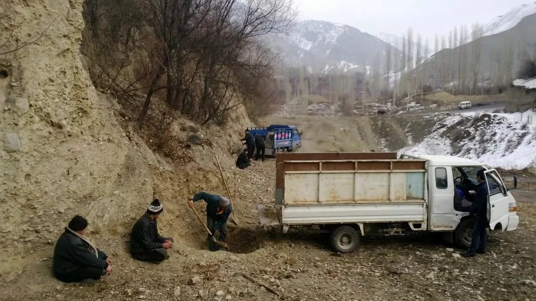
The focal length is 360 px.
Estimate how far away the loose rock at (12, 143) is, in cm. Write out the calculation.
Edges: (11, 132), (11, 152)
Real span ≈ 28.8 cm
Span in pixels = 152 - 132 = 20 px
Distance from the camera = focal length · real span / span in pixels = 360 · 28.8 / 20 = 518.4 cm
